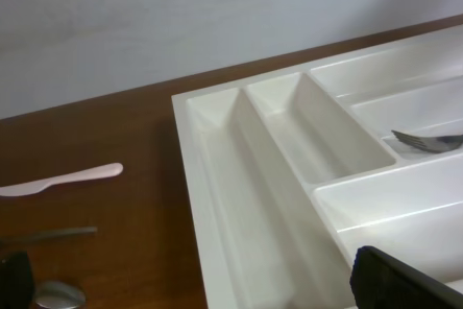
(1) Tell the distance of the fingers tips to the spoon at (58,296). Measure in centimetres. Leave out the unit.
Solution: 23.4
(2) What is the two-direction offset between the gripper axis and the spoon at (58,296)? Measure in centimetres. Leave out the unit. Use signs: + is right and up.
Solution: (-11.3, -16.3)
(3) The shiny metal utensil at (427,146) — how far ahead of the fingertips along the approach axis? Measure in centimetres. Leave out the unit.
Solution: 23.3
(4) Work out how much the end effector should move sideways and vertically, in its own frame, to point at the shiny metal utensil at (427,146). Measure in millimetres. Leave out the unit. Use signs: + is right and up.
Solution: (+234, -76)
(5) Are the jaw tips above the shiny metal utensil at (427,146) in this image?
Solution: no
